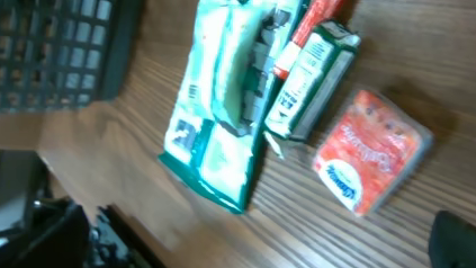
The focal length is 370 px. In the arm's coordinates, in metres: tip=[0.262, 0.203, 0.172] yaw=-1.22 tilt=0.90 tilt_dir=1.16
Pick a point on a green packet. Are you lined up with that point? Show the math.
Green packet: at (328, 53)
Spot straight below the gripper: (455, 180)
Offset right in the picture: about -0.074 m
Offset up in the picture: about 0.090 m
Picture right, in the arm's axes = (cos(yaw), sin(yaw)) = (cos(-1.22), sin(-1.22)) = (0.344, -0.939)
Picture up, in the arm's axes = (-sin(yaw), cos(yaw)) = (0.939, 0.344)
Move = offset right * picture right + offset up * picture up = -0.074 * (0.344, -0.939) + 0.090 * (0.939, 0.344) = (0.059, 0.100) m
Goal = tip + move = (0.262, 0.203) + (0.059, 0.100) = (0.321, 0.303) m
Length of the move = sqrt(0.059^2 + 0.100^2) = 0.116 m
Lined up (within 0.02 m)? 0.116 >= 0.02, so no
